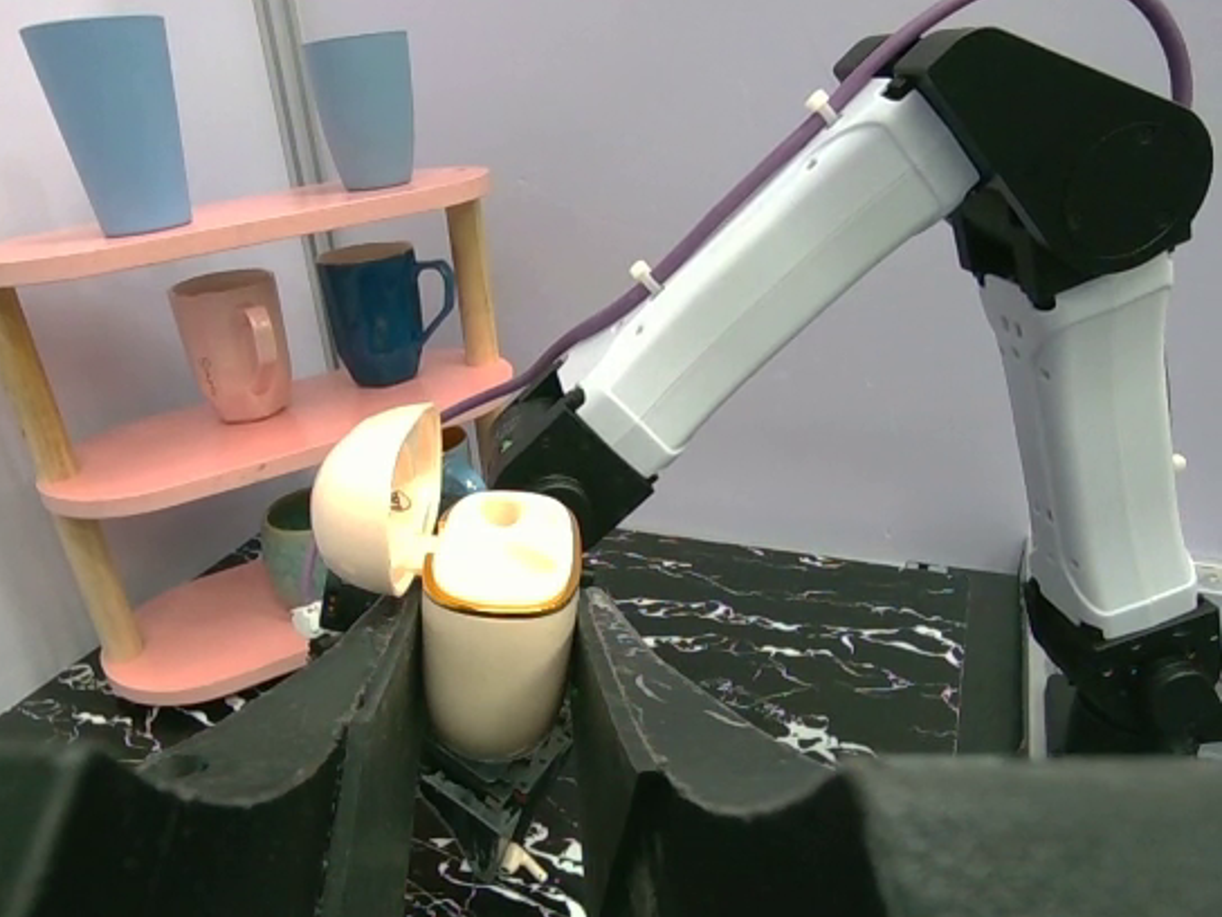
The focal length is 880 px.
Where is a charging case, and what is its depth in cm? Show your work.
Position in the image: (499, 560)
Endpoints: (370, 419), (558, 707)
Span in pixels = √((558 - 370)² + (707 - 419)²) = 344 px
True span ≈ 5.1 cm
Distance = focal length × true span / span in pixels = 880 × 5.1 / 344 = 13.0 cm
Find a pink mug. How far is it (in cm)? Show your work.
Position in the image: (225, 313)
Endpoints: (220, 272), (245, 420)
Span in pixels = √((245 - 220)² + (420 - 272)²) = 150 px
True span ≈ 11.9 cm
Distance = focal length × true span / span in pixels = 880 × 11.9 / 150 = 69.8 cm
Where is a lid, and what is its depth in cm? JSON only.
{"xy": [380, 477], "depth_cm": 12.0}
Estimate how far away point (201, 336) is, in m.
0.674
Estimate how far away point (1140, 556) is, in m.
0.422
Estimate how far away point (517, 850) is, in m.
0.539
